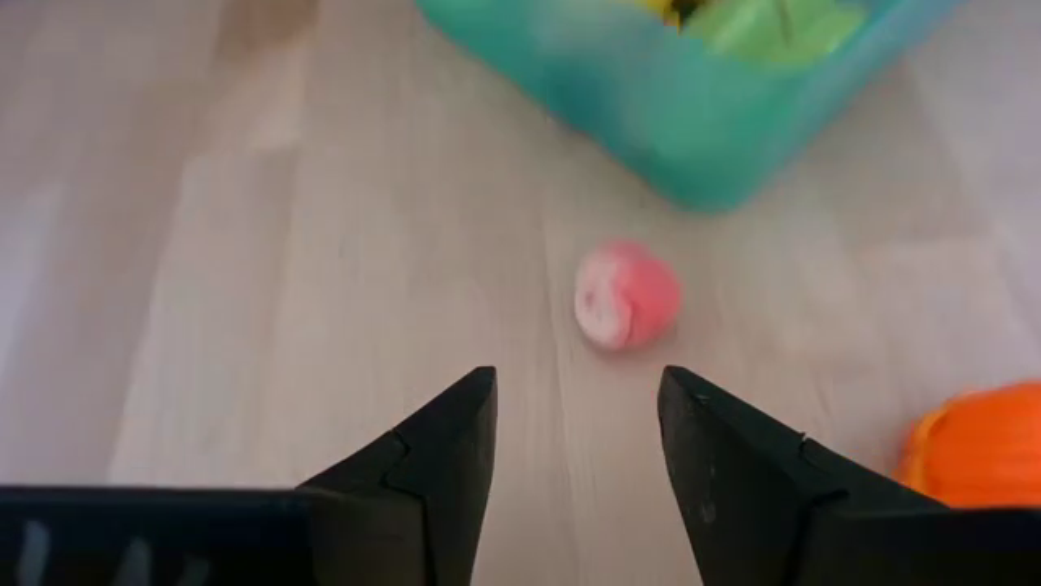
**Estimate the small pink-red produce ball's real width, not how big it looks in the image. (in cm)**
3.0cm

